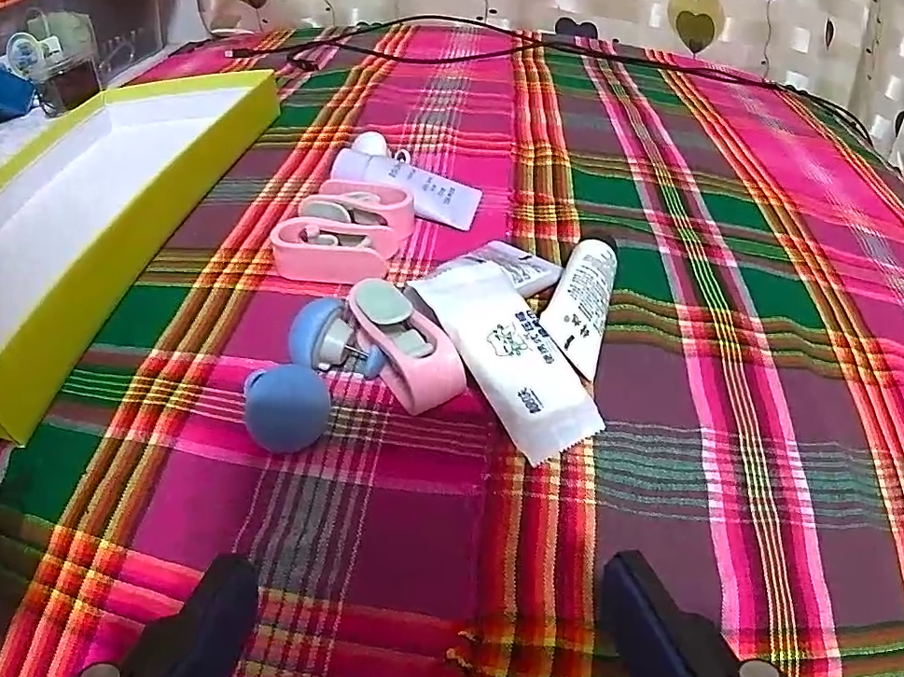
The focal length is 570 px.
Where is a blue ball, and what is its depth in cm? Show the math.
Location: (287, 405)
Endpoints: (243, 408), (330, 408)
Apparent span = 330 - 243 = 87 px
True span ≈ 2.5 cm
Depth = focal length * true span / apparent span = 570 * 2.5 / 87 = 16.4 cm
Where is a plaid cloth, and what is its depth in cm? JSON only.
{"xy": [842, 456], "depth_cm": 16.2}
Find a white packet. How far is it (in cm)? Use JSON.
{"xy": [516, 363], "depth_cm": 16.8}
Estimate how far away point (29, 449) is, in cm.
16.8
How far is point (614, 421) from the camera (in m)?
0.175
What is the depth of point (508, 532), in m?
0.151
